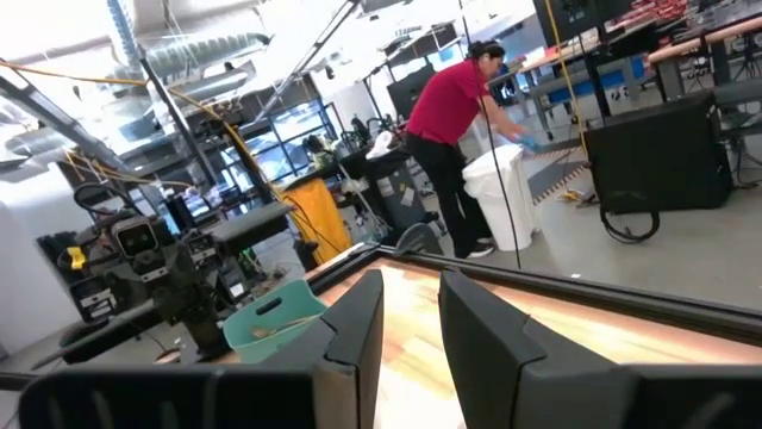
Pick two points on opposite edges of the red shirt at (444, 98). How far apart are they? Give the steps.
Physical size: about 33.7 cm
Opposite edges: (425, 88), (475, 116)
Size in the image = sqrt((475 - 425)^2 + (116 - 88)^2) = 57 px
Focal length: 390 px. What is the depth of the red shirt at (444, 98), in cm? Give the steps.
Depth = focal length * physical size / size in the image = 390 * 33.7 / 57 = 230.6 cm
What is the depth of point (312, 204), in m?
2.669
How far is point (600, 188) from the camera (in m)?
2.178
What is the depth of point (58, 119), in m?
3.329
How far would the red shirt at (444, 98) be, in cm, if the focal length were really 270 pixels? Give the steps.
Depth = focal length * physical size / size in the image = 270 * 33.7 / 57 = 159.6 cm
